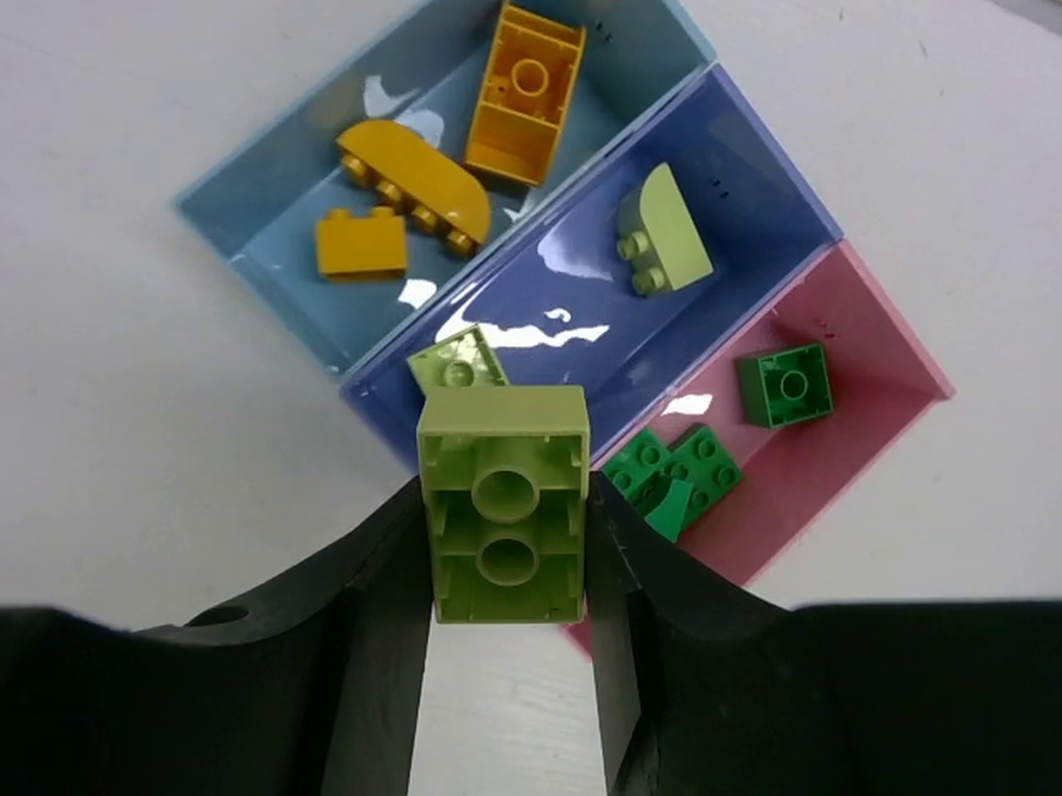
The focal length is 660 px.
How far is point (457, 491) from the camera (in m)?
0.136
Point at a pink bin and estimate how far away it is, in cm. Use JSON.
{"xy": [863, 324], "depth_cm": 25.0}
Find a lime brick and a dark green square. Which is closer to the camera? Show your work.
Lime brick: at (501, 456), depth ≈ 12.8 cm
Dark green square: at (784, 387), depth ≈ 29.4 cm
Compare the depths: 12.8 < 29.4
Closer: lime brick
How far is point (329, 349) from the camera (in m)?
0.254
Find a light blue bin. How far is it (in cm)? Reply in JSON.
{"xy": [251, 224], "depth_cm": 25.0}
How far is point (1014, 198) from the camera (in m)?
0.325
